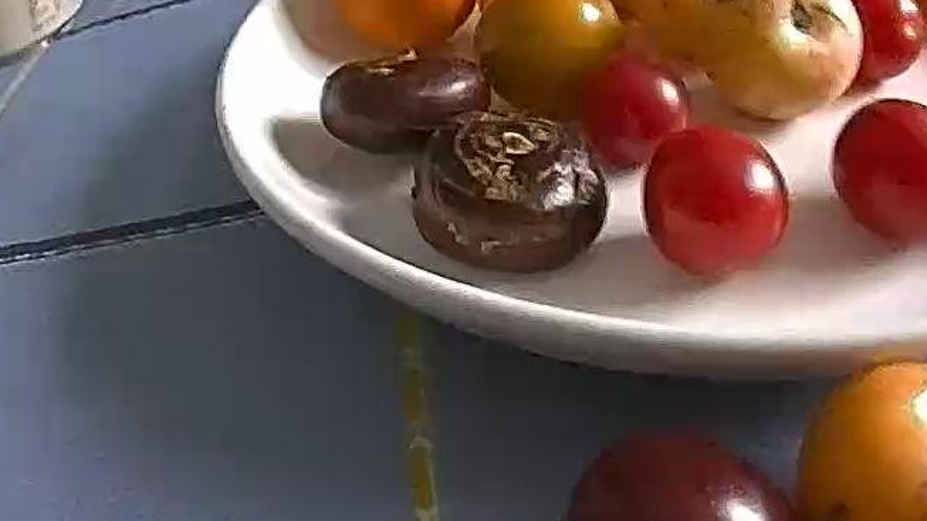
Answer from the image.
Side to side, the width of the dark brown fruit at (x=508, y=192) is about 4.0 cm.
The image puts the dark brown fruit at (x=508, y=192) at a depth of 17.3 cm.
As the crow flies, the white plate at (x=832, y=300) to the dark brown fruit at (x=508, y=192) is 7.0 cm.
